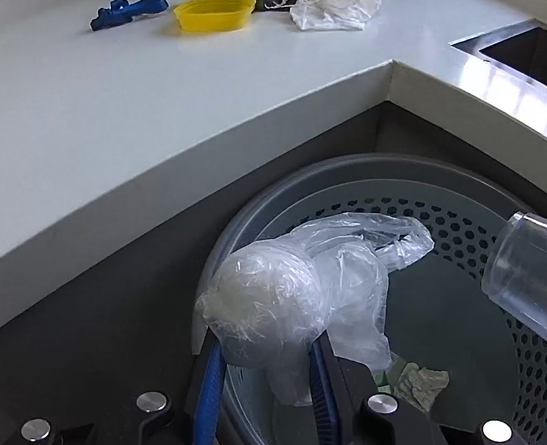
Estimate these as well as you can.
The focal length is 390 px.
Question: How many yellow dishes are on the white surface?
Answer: Just one

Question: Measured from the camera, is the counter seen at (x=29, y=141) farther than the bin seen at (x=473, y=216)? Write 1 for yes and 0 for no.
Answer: 0

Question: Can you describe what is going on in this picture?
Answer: A gripper holds a crumpled clear plastic bag over a round grey container with holes in its side, next to a white counter with a few items on it.

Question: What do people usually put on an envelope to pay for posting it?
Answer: A postage stamp

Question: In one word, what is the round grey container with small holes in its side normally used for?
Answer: Storage

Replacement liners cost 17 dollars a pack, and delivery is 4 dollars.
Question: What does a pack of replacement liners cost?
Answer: 17 dollars

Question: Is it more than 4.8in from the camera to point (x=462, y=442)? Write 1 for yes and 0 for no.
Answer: 0

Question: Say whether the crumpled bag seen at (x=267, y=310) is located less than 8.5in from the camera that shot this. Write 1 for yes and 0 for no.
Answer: 1

